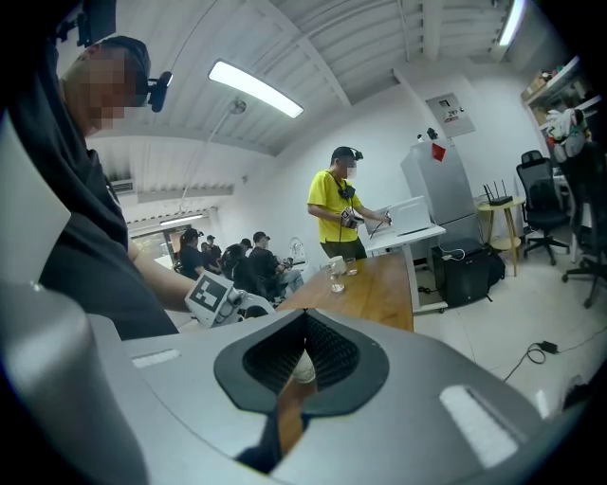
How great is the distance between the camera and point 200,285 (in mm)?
210

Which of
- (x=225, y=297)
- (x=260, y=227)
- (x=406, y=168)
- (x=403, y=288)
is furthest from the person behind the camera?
(x=260, y=227)

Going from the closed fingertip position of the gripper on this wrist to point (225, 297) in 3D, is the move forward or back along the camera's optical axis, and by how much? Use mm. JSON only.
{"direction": "forward", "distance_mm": 124}

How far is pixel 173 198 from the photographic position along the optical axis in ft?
8.031

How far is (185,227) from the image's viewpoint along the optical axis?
391.1 cm

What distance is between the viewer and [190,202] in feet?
10.847

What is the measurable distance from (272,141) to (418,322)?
342.5 centimetres

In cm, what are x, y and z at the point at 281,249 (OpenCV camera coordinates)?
(-52.4, 27.8, 305.6)

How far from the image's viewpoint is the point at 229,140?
6.132ft

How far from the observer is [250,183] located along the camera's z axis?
323.1 centimetres

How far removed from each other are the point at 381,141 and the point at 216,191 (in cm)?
380.8

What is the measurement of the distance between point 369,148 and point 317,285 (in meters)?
2.039

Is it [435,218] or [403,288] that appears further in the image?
[435,218]

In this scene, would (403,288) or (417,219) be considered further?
(417,219)

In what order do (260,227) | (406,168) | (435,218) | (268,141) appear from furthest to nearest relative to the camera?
(260,227)
(268,141)
(406,168)
(435,218)

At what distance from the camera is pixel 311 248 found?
264.7 centimetres

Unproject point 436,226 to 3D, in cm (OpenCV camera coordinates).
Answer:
(101.5, -7.6, 88.7)

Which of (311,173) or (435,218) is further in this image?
(311,173)

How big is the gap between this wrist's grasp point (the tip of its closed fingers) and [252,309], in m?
0.211

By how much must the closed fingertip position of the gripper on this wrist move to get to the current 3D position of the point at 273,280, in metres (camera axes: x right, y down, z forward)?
(-0.411, 0.526, 1.706)

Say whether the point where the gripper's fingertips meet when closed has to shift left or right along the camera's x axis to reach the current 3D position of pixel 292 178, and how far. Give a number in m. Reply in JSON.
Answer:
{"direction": "left", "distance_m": 0.237}

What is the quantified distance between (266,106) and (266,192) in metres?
1.692

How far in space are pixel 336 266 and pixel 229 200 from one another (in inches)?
159.38

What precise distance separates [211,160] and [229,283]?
299.6cm

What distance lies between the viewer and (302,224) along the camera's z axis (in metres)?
2.660

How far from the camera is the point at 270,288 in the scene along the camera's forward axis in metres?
1.781

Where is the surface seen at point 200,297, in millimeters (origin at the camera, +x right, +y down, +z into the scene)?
(-177, 103, 201)
